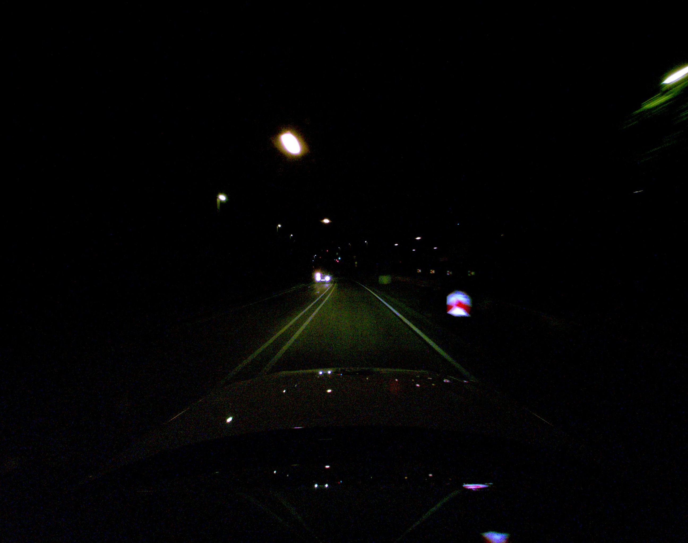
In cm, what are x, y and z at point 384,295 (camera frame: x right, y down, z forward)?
(219, 155, 1576)

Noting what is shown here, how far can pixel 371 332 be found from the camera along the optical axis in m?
6.42

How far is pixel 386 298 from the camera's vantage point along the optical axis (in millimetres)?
14529

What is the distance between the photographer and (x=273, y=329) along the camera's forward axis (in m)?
7.06

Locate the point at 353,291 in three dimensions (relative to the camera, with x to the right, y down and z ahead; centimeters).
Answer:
(40, 166, 1991)

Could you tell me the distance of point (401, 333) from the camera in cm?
646

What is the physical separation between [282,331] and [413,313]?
438cm

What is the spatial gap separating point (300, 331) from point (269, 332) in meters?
0.81

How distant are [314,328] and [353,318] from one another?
5.88 ft

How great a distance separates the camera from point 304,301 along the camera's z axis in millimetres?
13677

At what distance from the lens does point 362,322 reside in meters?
7.87

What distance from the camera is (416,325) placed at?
7123mm

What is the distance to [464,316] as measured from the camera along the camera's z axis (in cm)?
669

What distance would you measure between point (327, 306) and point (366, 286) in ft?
49.0

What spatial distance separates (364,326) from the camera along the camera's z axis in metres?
7.31

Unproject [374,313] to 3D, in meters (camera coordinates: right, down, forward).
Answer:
(0.96, 1.57, 9.46)

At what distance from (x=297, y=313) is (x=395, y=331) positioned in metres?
4.45
